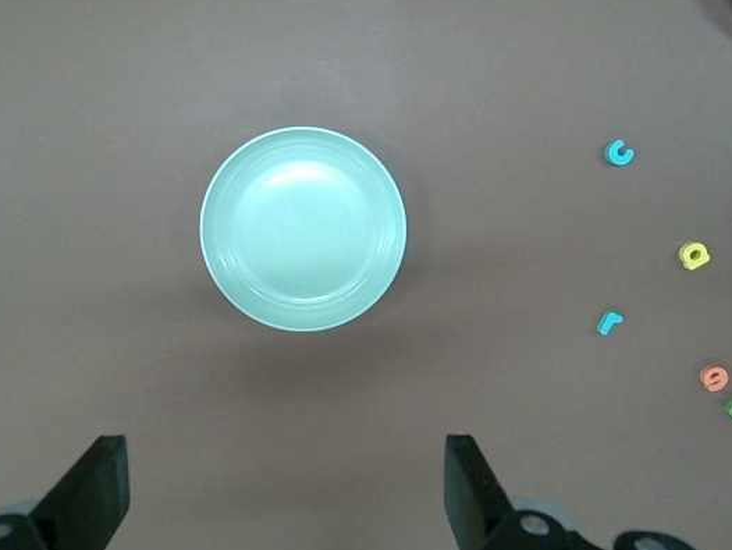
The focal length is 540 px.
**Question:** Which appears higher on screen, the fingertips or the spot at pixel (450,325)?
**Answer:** the spot at pixel (450,325)

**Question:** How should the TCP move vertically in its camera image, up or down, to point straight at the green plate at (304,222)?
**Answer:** up

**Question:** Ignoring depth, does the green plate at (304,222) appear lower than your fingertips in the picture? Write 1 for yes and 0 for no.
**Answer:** 0

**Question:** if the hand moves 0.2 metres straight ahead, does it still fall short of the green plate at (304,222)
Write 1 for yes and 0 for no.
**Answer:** 1

